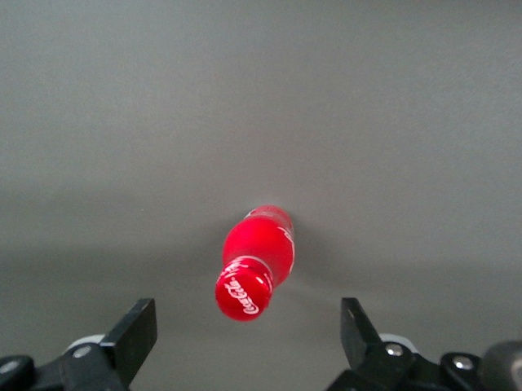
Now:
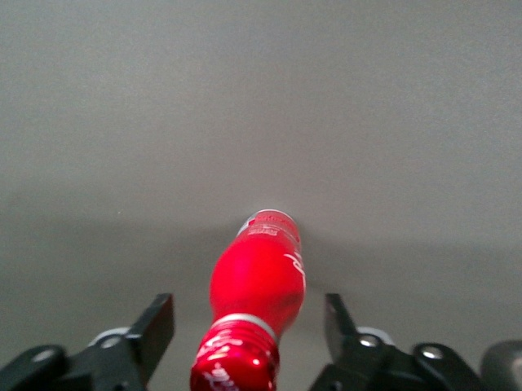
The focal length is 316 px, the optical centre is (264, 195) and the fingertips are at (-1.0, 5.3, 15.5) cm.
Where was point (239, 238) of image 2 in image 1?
[243, 220]
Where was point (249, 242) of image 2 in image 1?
[252, 220]
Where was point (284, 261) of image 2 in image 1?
[277, 232]
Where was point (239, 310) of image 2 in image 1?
[247, 253]
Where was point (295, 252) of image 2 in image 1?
[287, 228]
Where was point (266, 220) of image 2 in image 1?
[265, 209]
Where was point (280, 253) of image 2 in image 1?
[275, 227]
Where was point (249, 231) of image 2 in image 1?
[250, 216]
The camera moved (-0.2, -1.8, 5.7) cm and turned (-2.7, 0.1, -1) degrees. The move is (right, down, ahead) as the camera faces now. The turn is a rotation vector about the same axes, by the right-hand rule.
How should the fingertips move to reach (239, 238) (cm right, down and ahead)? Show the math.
In image 1: (243, 220)
Lens distortion: small
Corrected for the turn = (243, 220) rotated by (2.7, -0.1, 1) degrees = (242, 205)
Disparity in y = 205 - 238 = -33 px
Pixels from centre = 205 - 195 = 10 px
Depth = (focal length * move down - pixels from centre * move ahead) / disparity = (316 * (-1.8) - 10 * 5.7) / (-33) = (-568.8 - 57) / (-33) = -625.8 / (-33) = 19.0 cm
Right of the camera = (x - centre x) * depth / focal length = (239 - 264) * 19.0 / 316 = -1.5 cm
Down from the camera = (y - centre y) * depth / focal length = (238 - 195) * 19.0 / 316 = 2.6 cm
Offset = (right, down, depth) - fingertips = (-1.5, 2.6, 19.0) - (-1.0, 5.3, 15.5) = (-0.5, -2.7, 3.5) cm
Between the fingers? no
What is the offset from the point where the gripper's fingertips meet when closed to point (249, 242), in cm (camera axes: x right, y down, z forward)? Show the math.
In image 1: (252, 220)
Lens distortion: small
Corrected for the turn = (252, 220) rotated by (2.7, -0.1, 1) degrees = (251, 205)
Disparity in y = 205 - 242 = -37 px
Pixels from centre = 205 - 195 = 10 px
Depth = (focal length * move down - pixels from centre * move ahead) / disparity = (316 * (-1.8) - 10 * 5.7) / (-37) = (-568.8 - 57) / (-37) = -625.8 / (-37) = 16.9 cm
Right of the camera = (x - centre x) * depth / focal length = (249 - 264) * 16.9 / 316 = -0.8 cm
Down from the camera = (y - centre y) * depth / focal length = (242 - 195) * 16.9 / 316 = 2.5 cm
Offset = (right, down, depth) - fingertips = (-0.8, 2.5, 16.9) - (-1.0, 5.3, 15.5) = (0.2, -2.8, 1.4) cm
Between the fingers? no
